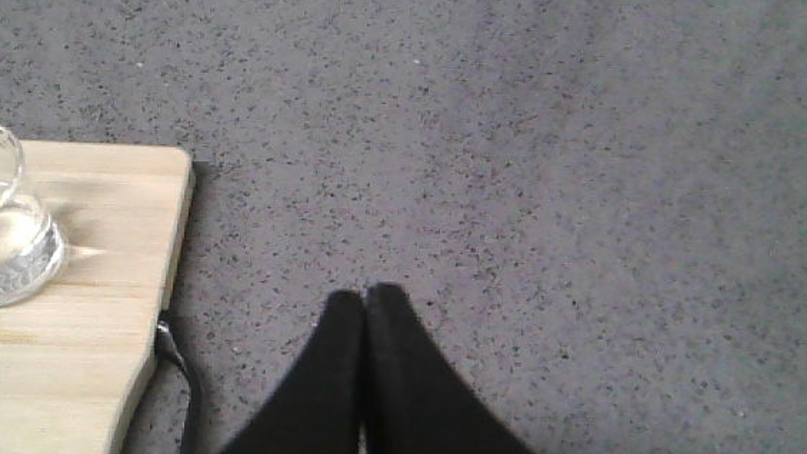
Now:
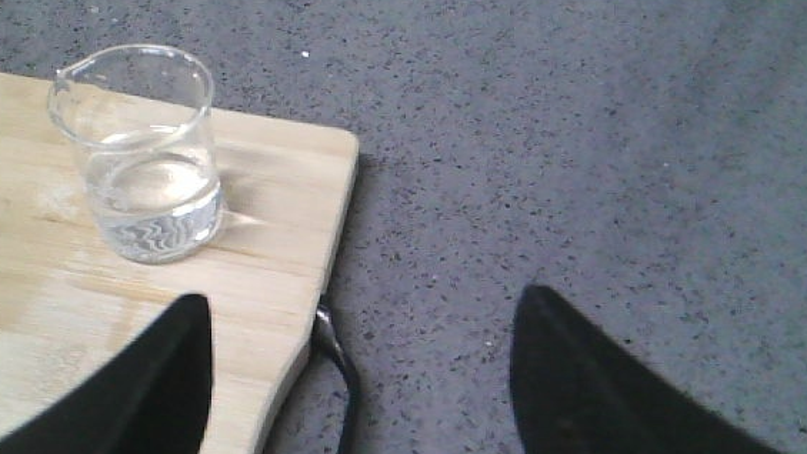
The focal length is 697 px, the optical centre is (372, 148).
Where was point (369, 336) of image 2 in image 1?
[210, 335]
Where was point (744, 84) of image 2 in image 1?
[541, 47]
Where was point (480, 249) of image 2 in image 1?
[308, 239]
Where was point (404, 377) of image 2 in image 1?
[243, 367]
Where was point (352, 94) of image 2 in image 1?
[187, 102]
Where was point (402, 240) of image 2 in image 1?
[238, 242]
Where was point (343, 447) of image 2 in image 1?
[187, 440]
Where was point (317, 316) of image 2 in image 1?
[158, 329]
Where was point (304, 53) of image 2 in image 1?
[139, 63]
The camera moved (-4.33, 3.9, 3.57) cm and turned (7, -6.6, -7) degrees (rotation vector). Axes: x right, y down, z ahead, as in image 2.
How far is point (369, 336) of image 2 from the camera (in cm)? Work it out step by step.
In image 1: (210, 335)
Lens distortion: small
With the camera's turn undone = (210, 335) rotated by (-7, 6.6, 7) degrees = (261, 407)
Disparity in x = 261 - 369 = -108 px
Pixels from centre = 261 - 372 = -111 px
Depth = (focal length * move right - pixels from centre * move ahead) / disparity = (697 * (-4.33) - (-111) * 3.57) / (-108) = (-3018.01 - (-396.27)) / (-108) = -2621.74 / (-108) = 24.3 cm
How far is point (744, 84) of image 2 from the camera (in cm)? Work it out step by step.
In image 1: (541, 47)
Lens distortion: small
With the camera's turn undone = (541, 47) rotated by (-7, 6.6, 7) degrees = (633, 158)
Disparity in x = 633 - 744 = -111 px
Pixels from centre = 633 - 372 = 261 px
Depth = (focal length * move right - pixels from centre * move ahead) / disparity = (697 * (-4.33) - 261 * 3.57) / (-111) = (-3018.01 - 931.77) / (-111) = -3949.78 / (-111) = 35.6 cm
